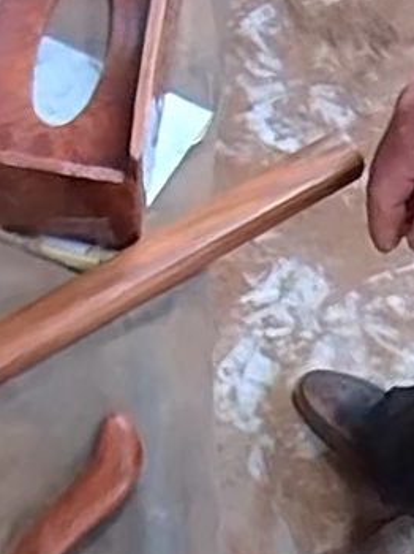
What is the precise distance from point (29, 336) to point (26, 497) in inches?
3.18

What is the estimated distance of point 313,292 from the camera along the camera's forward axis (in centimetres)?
136.7

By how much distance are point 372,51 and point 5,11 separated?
3.610 ft

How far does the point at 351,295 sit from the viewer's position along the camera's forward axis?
1371mm

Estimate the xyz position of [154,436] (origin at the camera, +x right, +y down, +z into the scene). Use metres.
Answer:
(-0.027, 0.082, 0.477)

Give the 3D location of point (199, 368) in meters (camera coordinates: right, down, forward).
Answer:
(-0.004, 0.049, 0.506)

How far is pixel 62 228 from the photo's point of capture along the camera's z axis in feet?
1.67

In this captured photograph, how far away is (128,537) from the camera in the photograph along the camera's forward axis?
1.496 ft

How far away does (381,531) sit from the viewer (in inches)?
49.06

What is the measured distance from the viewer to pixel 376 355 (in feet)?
4.44

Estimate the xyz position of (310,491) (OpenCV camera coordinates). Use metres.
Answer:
(0.139, 0.289, 1.266)

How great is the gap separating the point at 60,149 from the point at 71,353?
12.4 centimetres

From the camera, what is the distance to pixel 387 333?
1.36 metres

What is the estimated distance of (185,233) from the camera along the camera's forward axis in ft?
1.65

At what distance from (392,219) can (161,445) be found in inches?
6.47

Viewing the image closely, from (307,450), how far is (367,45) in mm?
704

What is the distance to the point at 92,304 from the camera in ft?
1.60
